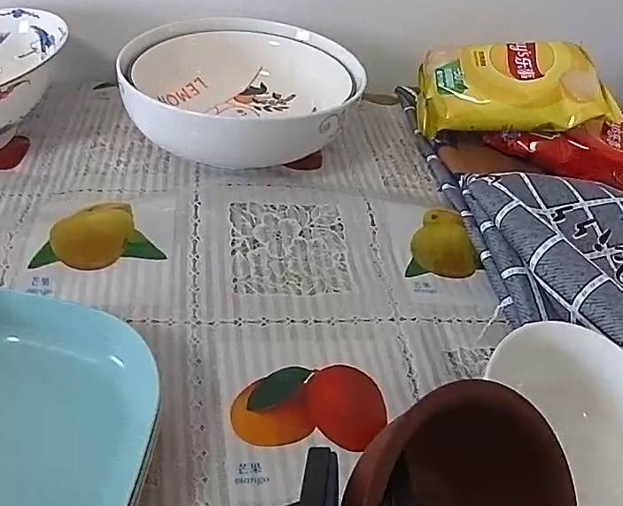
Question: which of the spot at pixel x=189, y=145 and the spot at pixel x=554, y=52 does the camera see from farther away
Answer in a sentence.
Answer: Between the spot at pixel x=189, y=145 and the spot at pixel x=554, y=52, the object deeper in the scene is the spot at pixel x=554, y=52.

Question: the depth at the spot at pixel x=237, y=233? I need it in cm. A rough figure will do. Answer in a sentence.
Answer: The spot at pixel x=237, y=233 sits 36 centimeters from the camera.

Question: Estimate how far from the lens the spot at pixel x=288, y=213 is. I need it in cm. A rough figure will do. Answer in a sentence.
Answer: The estimated depth of the spot at pixel x=288, y=213 from the camera is 38 centimeters.

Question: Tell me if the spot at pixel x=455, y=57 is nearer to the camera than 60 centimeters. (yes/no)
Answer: yes

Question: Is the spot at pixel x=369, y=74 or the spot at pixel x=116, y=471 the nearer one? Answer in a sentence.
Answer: Depth-wise, of the spot at pixel x=369, y=74 and the spot at pixel x=116, y=471, the nearer is the spot at pixel x=116, y=471.

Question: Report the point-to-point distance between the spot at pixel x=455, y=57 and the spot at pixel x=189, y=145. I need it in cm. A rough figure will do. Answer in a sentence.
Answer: As the crow flies, the spot at pixel x=455, y=57 to the spot at pixel x=189, y=145 is 27 centimeters.

